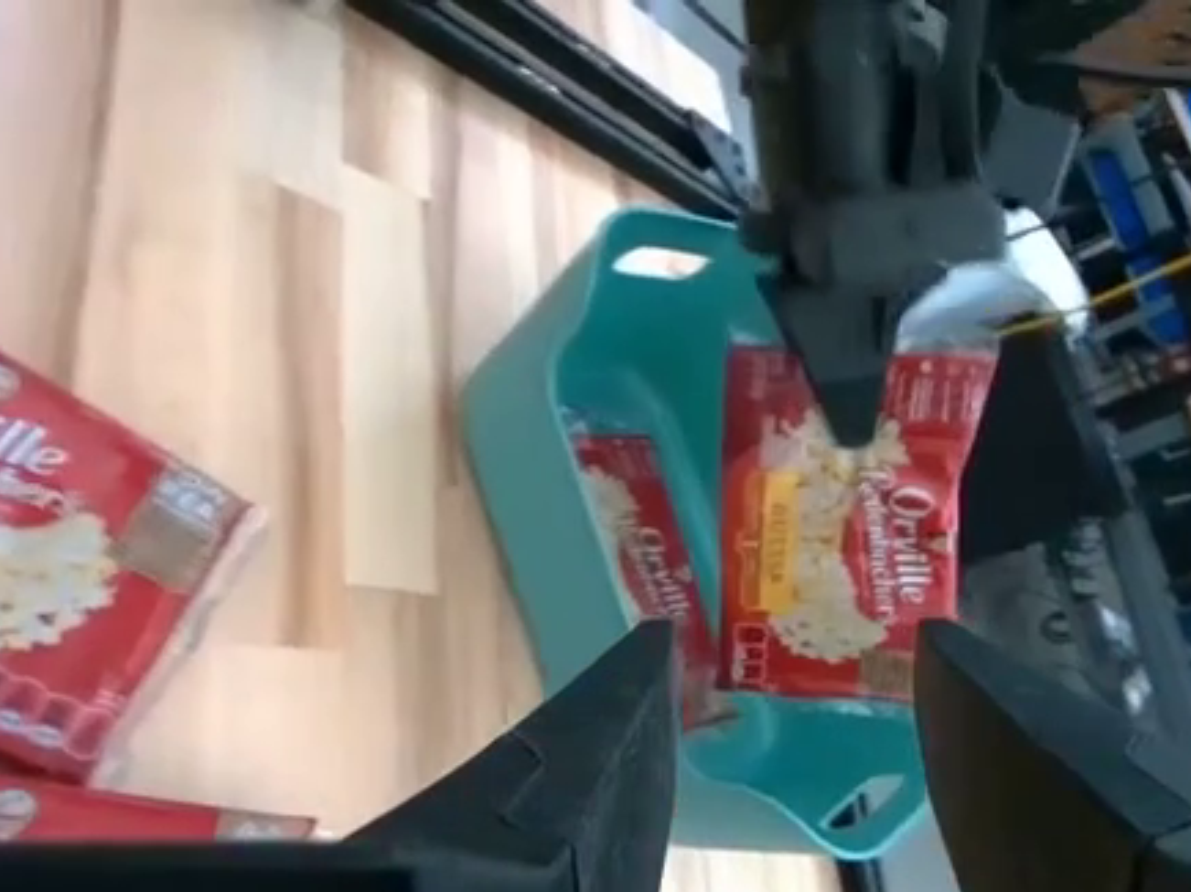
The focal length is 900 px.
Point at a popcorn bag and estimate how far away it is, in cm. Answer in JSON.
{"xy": [613, 454], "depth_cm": 45.5}
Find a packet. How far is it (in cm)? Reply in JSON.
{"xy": [48, 544], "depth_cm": 26.3}
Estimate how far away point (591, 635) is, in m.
0.37
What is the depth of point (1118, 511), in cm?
226.3
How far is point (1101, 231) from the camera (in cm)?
317.1
